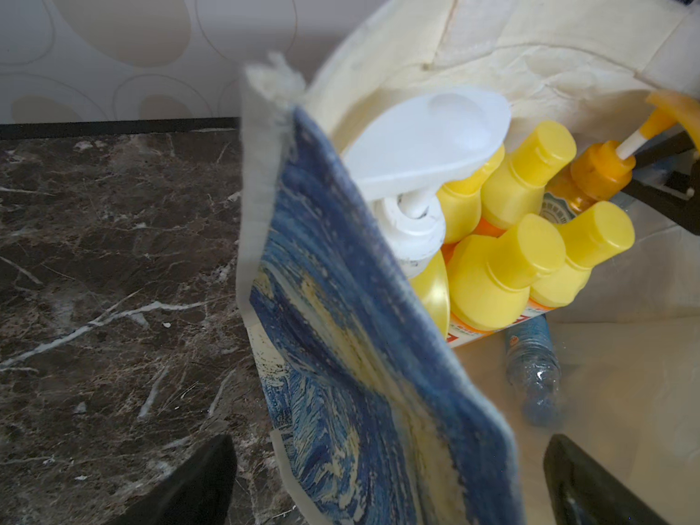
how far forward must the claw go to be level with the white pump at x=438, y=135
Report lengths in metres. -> 0.022 metres in the pointing direction.
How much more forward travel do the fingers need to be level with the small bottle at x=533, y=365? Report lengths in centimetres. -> 17.6 centimetres or so.
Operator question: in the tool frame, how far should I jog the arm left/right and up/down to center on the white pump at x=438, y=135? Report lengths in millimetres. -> The alignment correction needed for the white pump at x=438, y=135 in the end effector's frame is 12 millimetres to the right and 82 millimetres up.
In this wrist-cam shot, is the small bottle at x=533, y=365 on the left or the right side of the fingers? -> Should be right.
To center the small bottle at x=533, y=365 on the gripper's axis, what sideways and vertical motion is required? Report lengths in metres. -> You'd move 0.144 metres to the right and 0.127 metres down.
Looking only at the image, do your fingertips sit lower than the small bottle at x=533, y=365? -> Yes.
